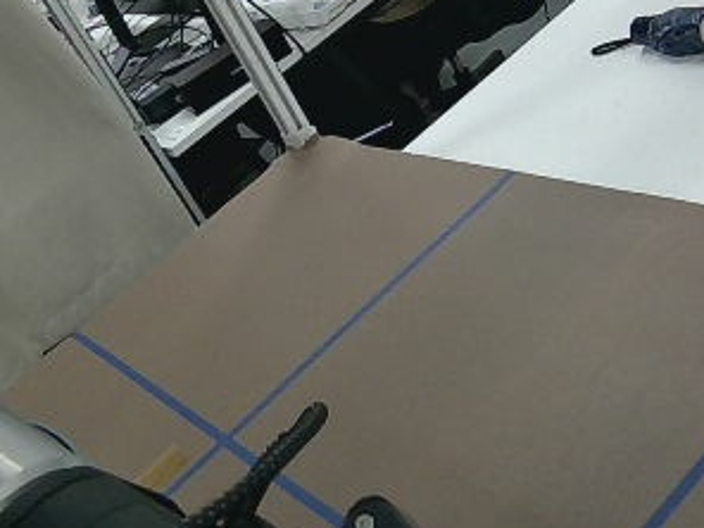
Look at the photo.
Is pixel x=657, y=55 nearer to the point the photo was taken from than pixel x=327, y=308? (Y/N) N
Is pixel x=598, y=488 nearer to the point the photo was taken from than pixel x=410, y=217? (Y/N) Y
Is pixel x=422, y=248 nearer to the point the photo was taken from than pixel x=72, y=172? (Y/N) Y
